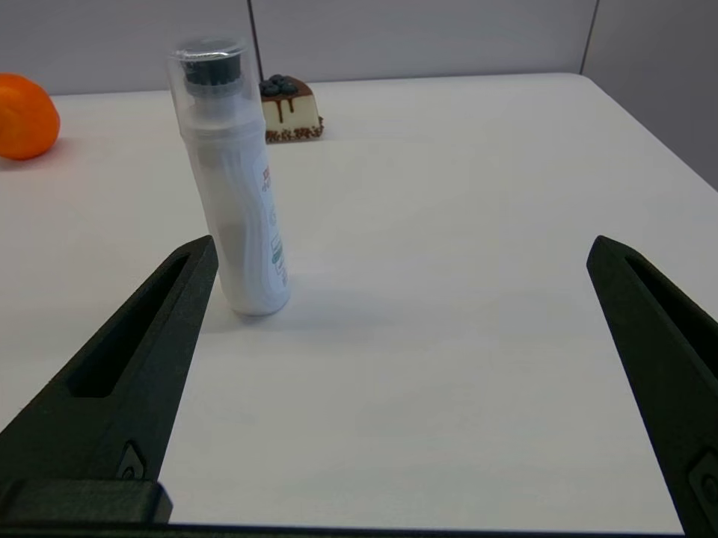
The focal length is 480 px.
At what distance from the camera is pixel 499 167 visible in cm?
43.3

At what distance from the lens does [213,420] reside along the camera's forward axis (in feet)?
0.838

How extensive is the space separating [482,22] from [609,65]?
0.559 feet

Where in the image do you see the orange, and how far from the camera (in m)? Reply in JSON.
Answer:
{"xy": [10, 115], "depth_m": 0.445}

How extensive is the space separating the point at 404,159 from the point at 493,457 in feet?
0.974

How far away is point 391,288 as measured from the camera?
0.322 meters

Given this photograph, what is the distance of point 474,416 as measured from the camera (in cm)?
24.8

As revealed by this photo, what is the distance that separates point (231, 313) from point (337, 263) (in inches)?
3.19

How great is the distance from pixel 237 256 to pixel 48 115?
33.9 centimetres

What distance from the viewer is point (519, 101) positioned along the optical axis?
0.546 m

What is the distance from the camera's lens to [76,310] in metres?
0.321

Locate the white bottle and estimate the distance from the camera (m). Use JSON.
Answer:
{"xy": [235, 178], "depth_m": 0.245}

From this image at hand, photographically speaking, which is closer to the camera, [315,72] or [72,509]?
[72,509]

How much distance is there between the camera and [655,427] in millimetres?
96

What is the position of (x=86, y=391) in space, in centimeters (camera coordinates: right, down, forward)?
(-4.8, 2.2, 8.5)

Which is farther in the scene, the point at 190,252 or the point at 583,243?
the point at 583,243

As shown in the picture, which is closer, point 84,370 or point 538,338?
point 84,370

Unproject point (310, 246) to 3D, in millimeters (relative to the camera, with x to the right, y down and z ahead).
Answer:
(-37, -16, 361)

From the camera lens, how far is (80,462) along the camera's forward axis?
6.9 centimetres
